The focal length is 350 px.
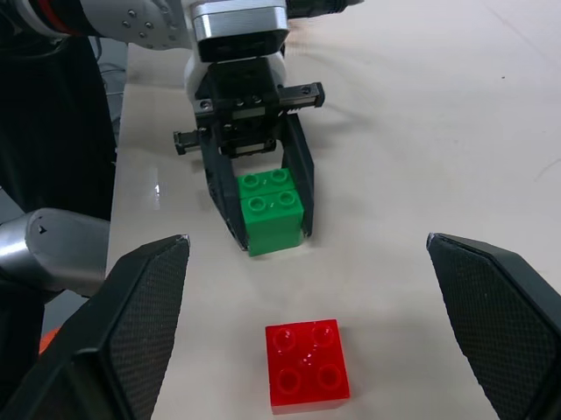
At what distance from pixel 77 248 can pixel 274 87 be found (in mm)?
298

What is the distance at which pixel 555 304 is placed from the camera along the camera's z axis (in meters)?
0.06

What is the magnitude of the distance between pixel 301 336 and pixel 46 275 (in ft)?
1.04

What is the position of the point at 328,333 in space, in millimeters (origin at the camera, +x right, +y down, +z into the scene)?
(21, 51, 140)

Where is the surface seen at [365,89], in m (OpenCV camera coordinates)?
(0.074, -0.100, 0.286)

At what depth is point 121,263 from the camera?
0.247 ft

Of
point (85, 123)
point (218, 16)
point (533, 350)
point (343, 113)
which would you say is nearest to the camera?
point (533, 350)

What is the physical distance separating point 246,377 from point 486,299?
0.394ft

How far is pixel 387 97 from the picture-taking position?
27.9cm

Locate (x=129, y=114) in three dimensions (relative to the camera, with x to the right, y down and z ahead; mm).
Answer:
(-118, -77, 277)

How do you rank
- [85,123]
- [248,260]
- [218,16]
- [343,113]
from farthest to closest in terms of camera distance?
[85,123], [343,113], [248,260], [218,16]

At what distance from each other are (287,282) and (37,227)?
29.7cm

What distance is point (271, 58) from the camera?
19.6cm

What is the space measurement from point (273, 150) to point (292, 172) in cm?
3.9

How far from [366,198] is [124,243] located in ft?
0.50

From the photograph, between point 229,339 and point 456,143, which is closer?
point 229,339

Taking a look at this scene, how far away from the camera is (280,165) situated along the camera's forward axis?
239mm

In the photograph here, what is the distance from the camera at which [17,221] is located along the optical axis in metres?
0.35

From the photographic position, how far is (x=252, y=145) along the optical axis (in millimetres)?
217

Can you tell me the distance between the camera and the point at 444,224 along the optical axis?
0.21m

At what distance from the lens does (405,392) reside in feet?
0.49

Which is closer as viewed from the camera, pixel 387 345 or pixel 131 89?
pixel 387 345
